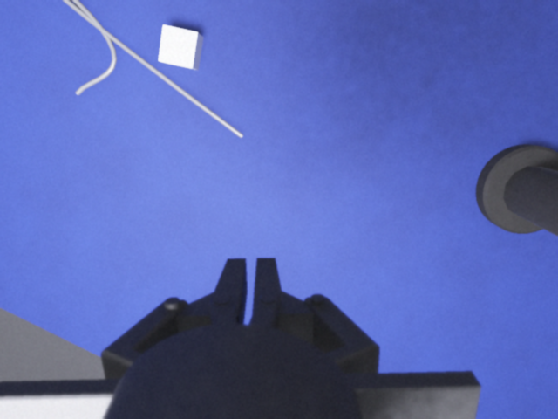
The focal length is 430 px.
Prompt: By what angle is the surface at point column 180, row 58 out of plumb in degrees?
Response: 90

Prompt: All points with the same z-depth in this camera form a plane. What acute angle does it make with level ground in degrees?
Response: 15

